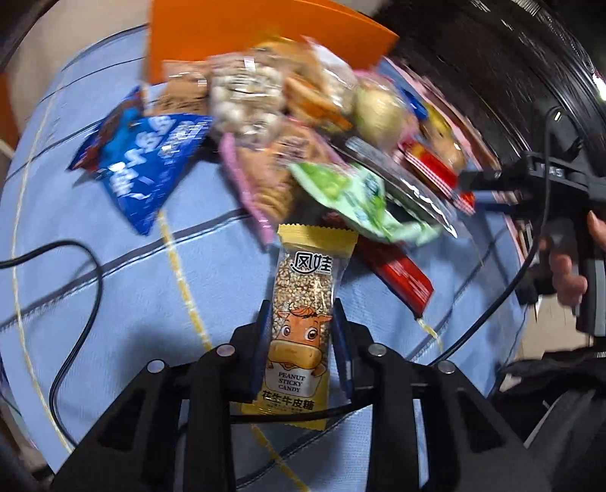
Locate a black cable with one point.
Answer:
[99,292]

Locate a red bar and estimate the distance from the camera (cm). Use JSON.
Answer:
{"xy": [401, 276], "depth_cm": 17.0}

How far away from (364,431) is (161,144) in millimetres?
245

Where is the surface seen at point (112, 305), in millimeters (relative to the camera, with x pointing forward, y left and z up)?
(109, 120, -35)

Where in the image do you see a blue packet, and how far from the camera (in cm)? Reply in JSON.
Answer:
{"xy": [148, 162], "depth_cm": 11.8}

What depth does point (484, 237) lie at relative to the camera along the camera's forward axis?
26.9cm

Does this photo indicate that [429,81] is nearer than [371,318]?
No

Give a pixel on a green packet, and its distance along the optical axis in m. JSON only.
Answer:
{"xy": [349, 193], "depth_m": 0.128}

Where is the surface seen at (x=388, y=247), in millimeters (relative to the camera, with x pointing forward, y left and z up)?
(176, -69, 2)

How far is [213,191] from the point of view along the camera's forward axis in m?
0.161

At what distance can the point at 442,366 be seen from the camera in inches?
2.43

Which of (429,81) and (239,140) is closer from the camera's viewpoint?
(239,140)

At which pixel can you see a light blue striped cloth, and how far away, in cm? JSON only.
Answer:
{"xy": [132, 302], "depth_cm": 11.6}

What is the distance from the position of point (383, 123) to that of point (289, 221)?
5.14 inches

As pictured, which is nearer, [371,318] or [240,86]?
[240,86]

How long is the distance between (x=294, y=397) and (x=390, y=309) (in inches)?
4.26

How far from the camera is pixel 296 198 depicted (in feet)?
0.462

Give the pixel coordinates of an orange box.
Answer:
(235, 34)

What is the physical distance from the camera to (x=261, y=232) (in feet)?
0.473

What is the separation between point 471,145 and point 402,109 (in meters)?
0.392

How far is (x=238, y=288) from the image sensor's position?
0.467 feet

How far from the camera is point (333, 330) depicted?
10.4cm

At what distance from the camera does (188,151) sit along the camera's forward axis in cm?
13.6
